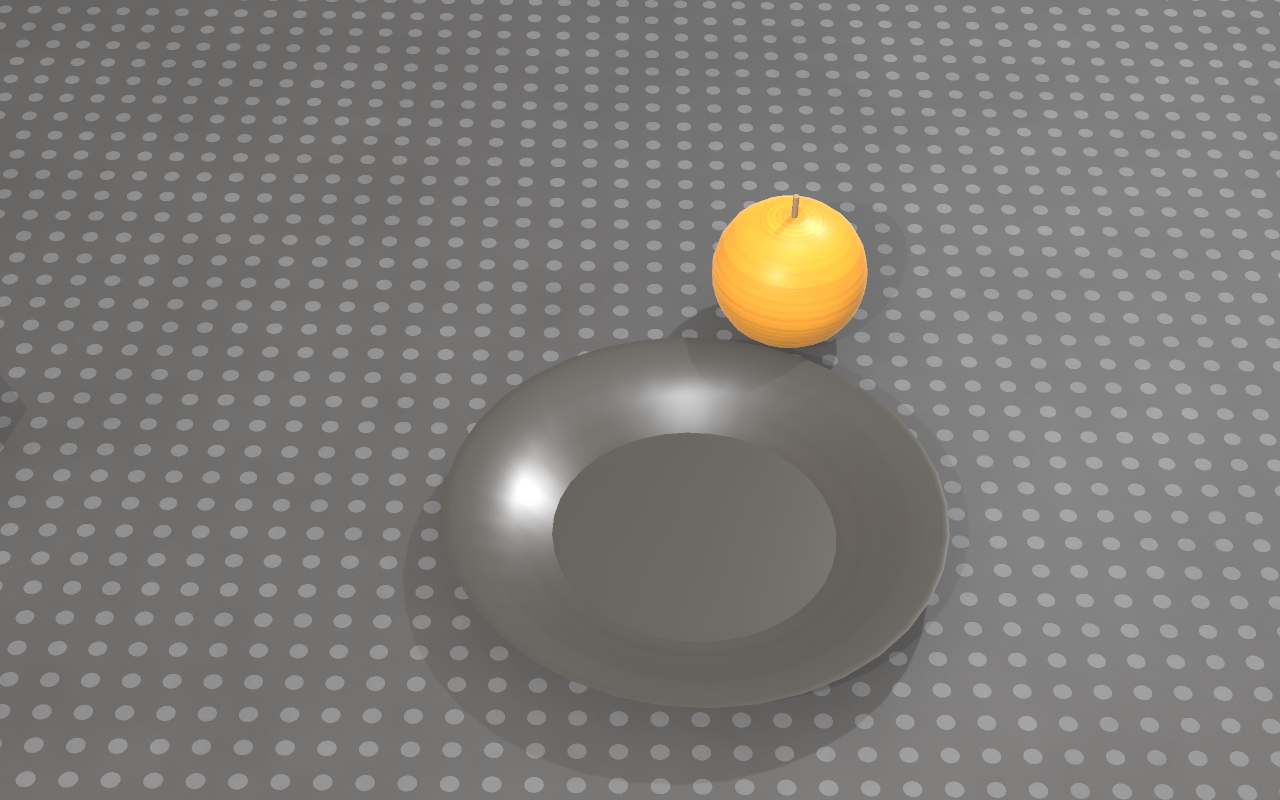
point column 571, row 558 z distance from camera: 81.4 cm
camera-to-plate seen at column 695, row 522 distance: 82.8 cm
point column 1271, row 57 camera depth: 106.3 cm
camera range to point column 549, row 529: 82.3 cm
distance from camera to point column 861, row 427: 85.2 cm
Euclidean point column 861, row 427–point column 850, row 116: 22.1 cm
